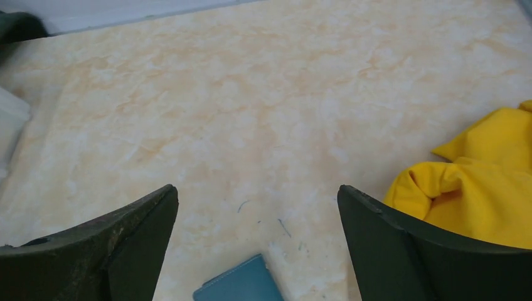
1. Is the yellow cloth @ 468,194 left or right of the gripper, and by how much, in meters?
Right: 0.154 metres.
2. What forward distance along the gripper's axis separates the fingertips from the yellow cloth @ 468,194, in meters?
0.024 metres.
